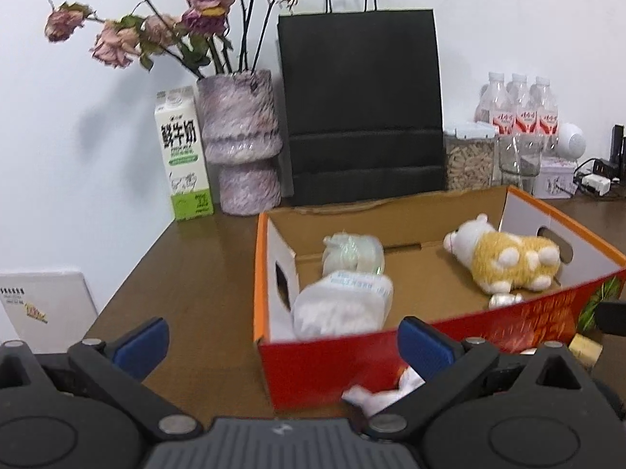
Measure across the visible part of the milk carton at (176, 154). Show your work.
True size ≈ 7.2 cm
Edges: (162, 157), (203, 150)
Size in the image = √((203 − 162)² + (157 − 150)²) = 42 px
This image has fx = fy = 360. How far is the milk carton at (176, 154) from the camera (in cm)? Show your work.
Depth = focal length × true size / size in the image = 360 × 7.2 / 42 = 61.7 cm
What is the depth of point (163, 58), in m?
0.614
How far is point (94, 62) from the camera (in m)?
0.618
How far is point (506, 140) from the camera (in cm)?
53.4
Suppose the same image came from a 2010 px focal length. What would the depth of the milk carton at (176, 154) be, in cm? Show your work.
Depth = focal length × true size / size in the image = 2010 × 7.2 / 42 = 344.6 cm
